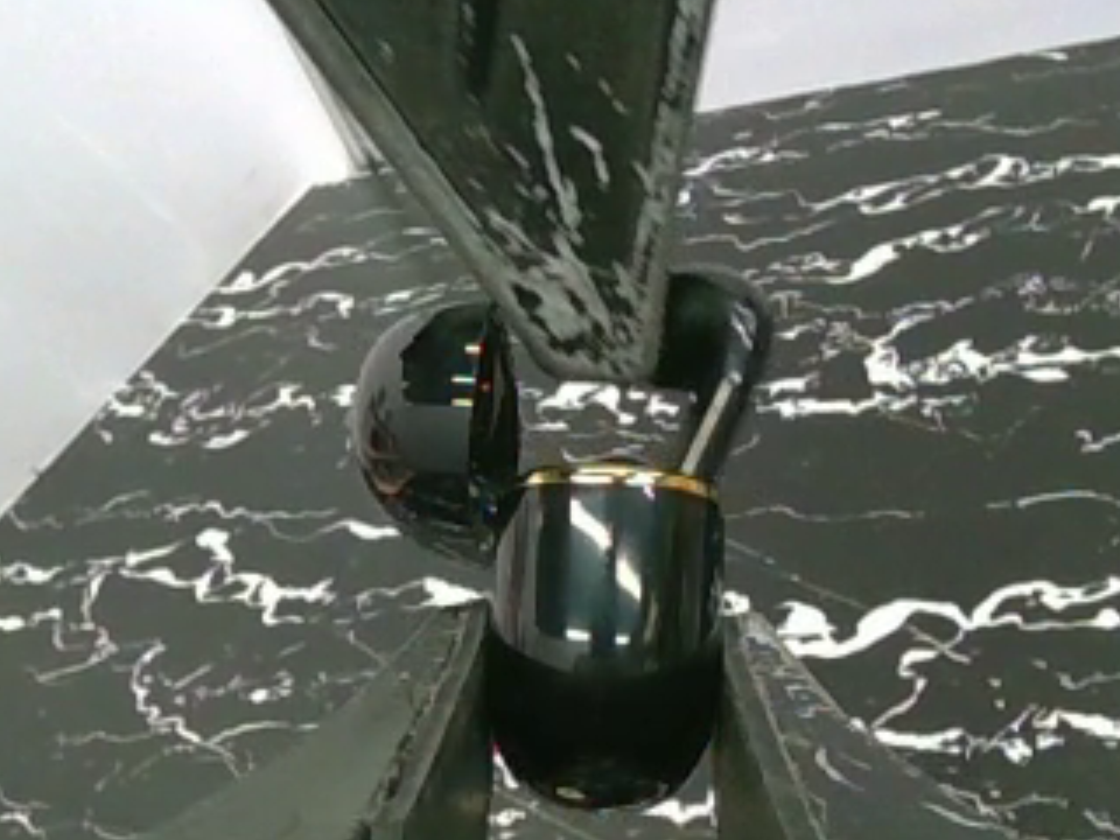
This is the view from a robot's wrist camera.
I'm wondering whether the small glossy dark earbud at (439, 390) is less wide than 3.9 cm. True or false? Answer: True.
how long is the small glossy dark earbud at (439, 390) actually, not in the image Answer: 2.4 cm.
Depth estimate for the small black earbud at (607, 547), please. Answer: 12.5 cm.
